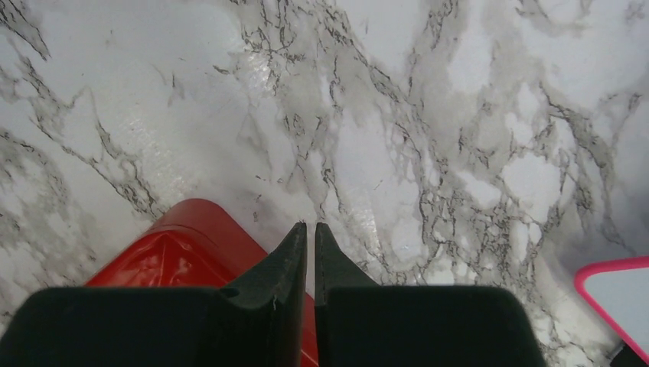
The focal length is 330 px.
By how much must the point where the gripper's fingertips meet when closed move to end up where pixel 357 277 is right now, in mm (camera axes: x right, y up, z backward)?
(15, -4, 63)

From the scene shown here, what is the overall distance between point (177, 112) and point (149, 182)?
4.6cm

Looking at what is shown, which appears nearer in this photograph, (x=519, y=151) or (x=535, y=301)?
(x=519, y=151)

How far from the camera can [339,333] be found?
35mm

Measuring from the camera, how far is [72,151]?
188mm

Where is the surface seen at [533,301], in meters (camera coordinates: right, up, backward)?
(0.165, -0.091, -0.263)

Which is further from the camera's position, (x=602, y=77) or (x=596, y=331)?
(x=596, y=331)

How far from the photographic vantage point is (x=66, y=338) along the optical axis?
31 mm

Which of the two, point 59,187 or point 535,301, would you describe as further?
point 535,301

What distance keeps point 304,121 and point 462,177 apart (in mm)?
116

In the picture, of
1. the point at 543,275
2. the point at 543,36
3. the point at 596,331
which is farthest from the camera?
the point at 596,331

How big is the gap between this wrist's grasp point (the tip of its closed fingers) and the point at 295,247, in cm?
4.0

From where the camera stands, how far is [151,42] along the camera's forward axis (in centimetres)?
18.3

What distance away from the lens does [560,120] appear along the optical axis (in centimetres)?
23.3

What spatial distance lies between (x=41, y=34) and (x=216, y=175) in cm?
11.5

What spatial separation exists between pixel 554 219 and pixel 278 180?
20.9cm

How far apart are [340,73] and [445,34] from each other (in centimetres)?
7.1

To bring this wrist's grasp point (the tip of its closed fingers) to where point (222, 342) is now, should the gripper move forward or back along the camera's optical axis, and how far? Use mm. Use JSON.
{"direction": "back", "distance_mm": 110}

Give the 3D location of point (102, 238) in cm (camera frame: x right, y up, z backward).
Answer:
(-13.8, -3.1, -20.1)

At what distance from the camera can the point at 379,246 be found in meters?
0.231

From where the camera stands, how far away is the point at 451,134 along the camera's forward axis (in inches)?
8.75

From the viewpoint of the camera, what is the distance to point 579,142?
0.239m

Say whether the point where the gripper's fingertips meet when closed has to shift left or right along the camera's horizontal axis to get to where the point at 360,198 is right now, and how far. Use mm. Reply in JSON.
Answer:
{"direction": "right", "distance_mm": 29}

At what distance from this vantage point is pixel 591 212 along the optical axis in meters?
0.254

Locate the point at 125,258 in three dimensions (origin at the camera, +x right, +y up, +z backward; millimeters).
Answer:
(-87, -31, -143)

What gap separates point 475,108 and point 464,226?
0.272ft

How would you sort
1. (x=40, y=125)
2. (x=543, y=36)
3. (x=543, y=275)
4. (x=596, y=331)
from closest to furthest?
(x=40, y=125), (x=543, y=36), (x=543, y=275), (x=596, y=331)
